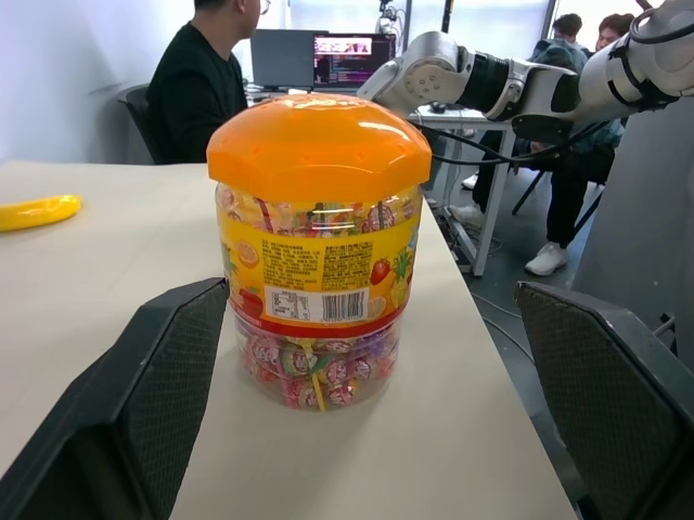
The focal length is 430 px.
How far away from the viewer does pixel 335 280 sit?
24.4 cm

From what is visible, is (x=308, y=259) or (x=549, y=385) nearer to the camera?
(x=549, y=385)

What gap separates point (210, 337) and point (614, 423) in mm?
74

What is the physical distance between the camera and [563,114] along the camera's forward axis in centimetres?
42.1

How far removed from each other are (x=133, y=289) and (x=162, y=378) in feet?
1.391

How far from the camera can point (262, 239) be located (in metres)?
0.238

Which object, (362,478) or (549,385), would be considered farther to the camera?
(362,478)

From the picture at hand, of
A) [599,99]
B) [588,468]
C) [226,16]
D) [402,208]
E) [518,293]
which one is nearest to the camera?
[588,468]

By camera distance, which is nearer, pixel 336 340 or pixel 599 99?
pixel 336 340

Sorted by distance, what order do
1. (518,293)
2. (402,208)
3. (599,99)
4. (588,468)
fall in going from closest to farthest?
1. (588,468)
2. (518,293)
3. (402,208)
4. (599,99)

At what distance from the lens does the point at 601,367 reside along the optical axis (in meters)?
0.070

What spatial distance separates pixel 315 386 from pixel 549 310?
0.229m

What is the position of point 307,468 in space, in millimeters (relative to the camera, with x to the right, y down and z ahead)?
(-24, 136, 279)

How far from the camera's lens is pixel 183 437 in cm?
7.3

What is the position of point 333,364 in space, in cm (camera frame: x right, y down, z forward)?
(-0.8, 6.8, 28.1)

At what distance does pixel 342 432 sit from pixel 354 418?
1.5cm

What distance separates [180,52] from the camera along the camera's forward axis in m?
1.040

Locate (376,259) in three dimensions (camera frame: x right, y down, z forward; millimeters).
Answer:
(18, -1, 241)

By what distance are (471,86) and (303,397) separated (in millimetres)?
339

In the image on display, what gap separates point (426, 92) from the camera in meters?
0.445

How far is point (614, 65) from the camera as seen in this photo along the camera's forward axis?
1.209ft

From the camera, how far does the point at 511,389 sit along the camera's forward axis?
1.145 ft

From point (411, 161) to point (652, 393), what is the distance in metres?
0.177
